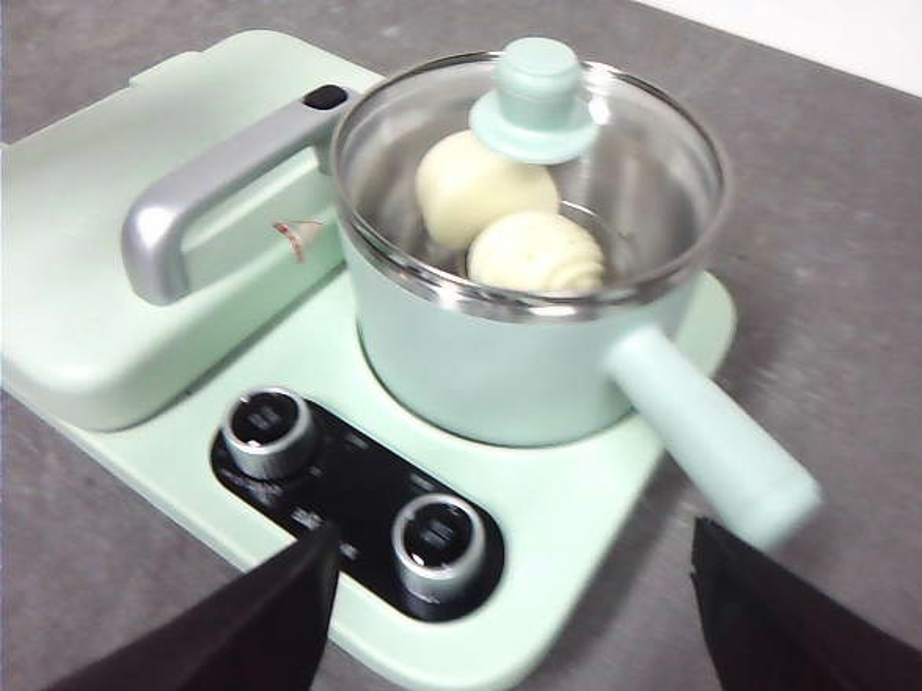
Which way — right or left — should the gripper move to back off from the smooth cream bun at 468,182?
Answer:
right
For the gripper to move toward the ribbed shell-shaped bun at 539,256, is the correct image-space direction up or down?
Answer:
up
